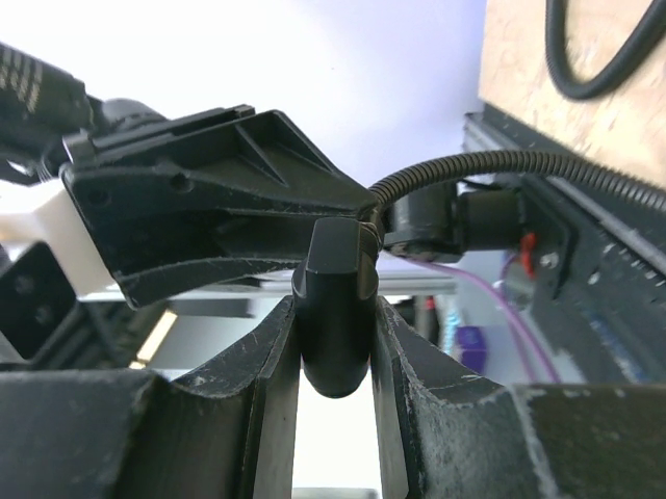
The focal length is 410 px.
how far away is pixel 462,69 from the camera in this shot
In mm, please.
614 mm
How far is pixel 282,260 from where the picture was taken? In mm, please.
189 mm
Out of pixel 237,390 and pixel 81,468, which is closer in?
pixel 81,468
